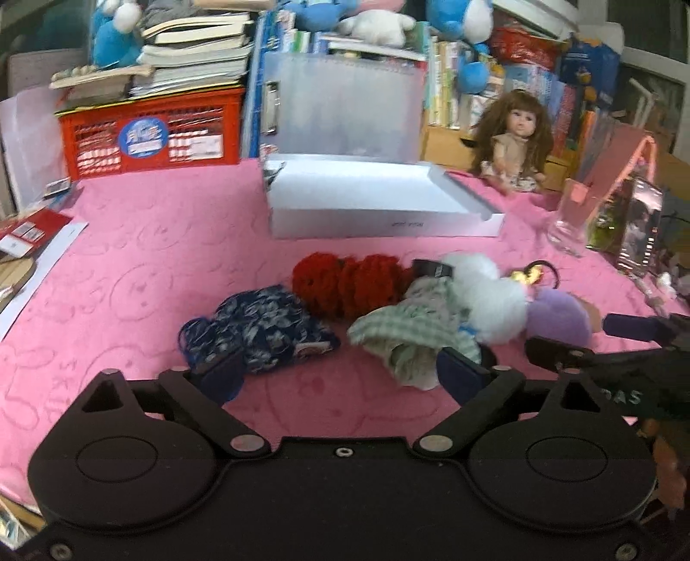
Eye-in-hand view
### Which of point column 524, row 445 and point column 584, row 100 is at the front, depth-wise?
point column 524, row 445

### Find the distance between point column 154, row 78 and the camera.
0.411 meters

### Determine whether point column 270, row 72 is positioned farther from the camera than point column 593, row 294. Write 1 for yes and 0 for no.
1

